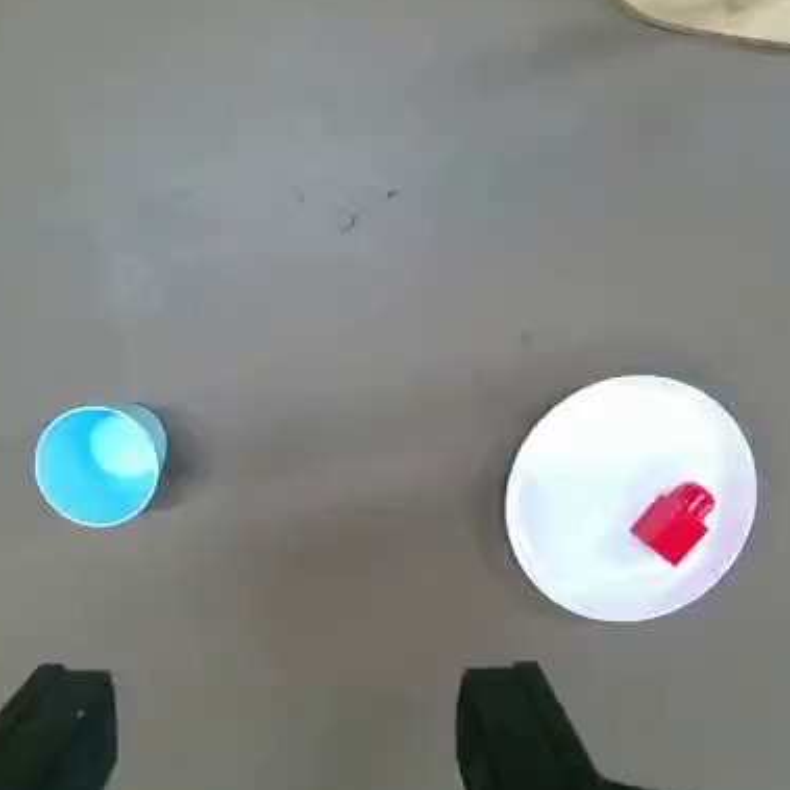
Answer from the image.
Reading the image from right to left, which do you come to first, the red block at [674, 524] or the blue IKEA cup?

The red block

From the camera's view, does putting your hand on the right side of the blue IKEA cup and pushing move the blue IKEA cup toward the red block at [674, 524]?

No

